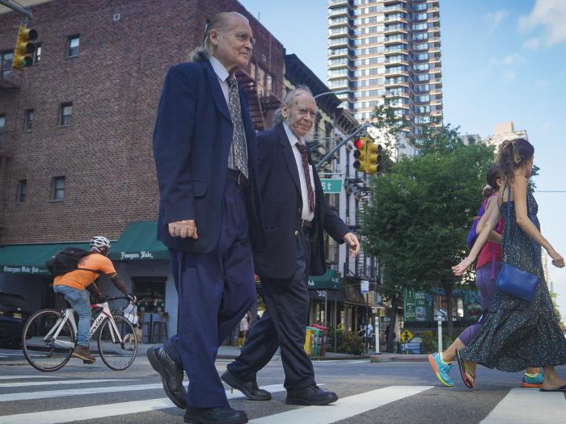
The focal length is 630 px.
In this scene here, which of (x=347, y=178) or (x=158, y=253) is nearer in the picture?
(x=158, y=253)

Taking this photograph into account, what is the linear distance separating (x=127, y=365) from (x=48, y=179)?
66.1 ft

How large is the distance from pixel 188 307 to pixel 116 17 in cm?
2623

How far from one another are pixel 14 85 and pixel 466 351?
91.5ft

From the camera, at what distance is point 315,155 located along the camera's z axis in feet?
116

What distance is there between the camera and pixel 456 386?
18.5 feet

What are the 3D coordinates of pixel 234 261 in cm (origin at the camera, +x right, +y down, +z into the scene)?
(-26, 27, 341)

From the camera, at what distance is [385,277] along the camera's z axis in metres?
34.4

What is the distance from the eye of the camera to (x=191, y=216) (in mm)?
3140

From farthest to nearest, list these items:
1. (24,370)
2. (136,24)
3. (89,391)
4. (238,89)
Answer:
(136,24) → (24,370) → (89,391) → (238,89)

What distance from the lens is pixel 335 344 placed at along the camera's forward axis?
2428 centimetres

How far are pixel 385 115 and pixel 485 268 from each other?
4219 centimetres

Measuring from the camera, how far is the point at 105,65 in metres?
26.8

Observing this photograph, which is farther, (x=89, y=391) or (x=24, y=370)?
(x=24, y=370)

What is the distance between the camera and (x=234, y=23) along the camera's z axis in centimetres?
374

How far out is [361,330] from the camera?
109ft

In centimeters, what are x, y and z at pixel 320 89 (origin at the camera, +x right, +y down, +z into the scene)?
(237, -777, 3956)

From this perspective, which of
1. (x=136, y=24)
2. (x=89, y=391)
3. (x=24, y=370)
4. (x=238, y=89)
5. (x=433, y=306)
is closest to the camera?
(x=238, y=89)

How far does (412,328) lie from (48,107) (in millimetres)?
28968

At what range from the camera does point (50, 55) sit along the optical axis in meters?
28.2

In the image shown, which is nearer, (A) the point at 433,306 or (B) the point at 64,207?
(B) the point at 64,207

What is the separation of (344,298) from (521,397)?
31170 mm

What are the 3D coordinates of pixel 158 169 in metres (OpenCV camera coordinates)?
(-0.65, -0.22, 3.22)
